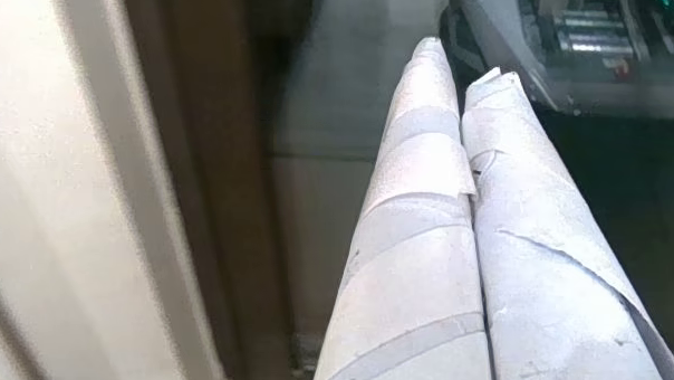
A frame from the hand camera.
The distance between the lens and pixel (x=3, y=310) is 0.816 metres.
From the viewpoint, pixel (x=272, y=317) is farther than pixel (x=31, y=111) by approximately 0.313 metres.
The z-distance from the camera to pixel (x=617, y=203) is 0.792 metres.
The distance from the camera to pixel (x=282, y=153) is 0.747 metres.
